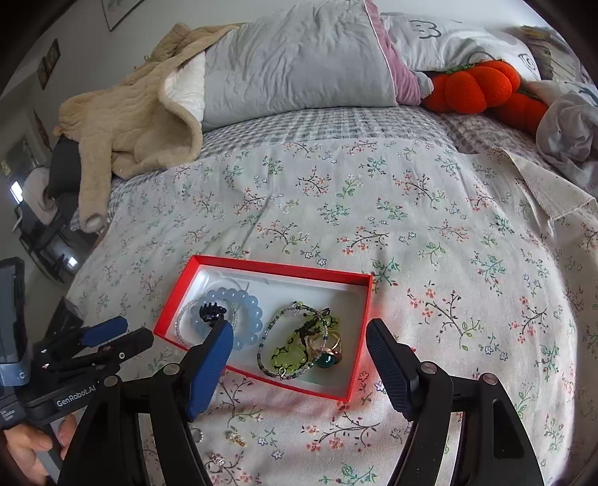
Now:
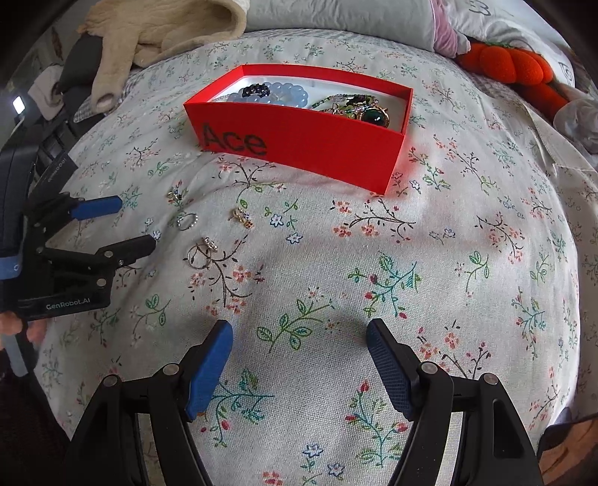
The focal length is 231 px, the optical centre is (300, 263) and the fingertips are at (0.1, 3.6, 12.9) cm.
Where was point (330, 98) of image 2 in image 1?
[285, 312]
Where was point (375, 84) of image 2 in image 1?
[330, 277]
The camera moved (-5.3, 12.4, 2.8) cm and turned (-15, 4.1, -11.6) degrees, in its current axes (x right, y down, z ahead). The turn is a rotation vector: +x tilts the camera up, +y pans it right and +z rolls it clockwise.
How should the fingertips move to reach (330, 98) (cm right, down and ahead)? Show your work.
Match in image 1: (285, 312)
Lens distortion: too large to triangulate
Depth ~ 15.6 cm
Right of the camera ~ 2.6 cm
Down from the camera ~ -13.8 cm
From the fingertips = (right, down, depth) - fingertips = (2.6, -13.8, 15.6) - (0.1, 3.6, 12.9) = (2.5, -17.4, 2.7) cm
Would the fingertips close on that exact spot? no
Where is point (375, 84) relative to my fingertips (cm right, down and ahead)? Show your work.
Match in image 1: (330, 277)
Lens distortion: too large to triangulate
Depth ~ 15.0 cm
Right of the camera ~ 6.7 cm
Down from the camera ~ -15.8 cm
From the fingertips = (right, down, depth) - fingertips = (6.7, -15.8, 15.0) - (0.1, 3.6, 12.9) = (6.6, -19.4, 2.1) cm
Would the fingertips close on that exact spot? no
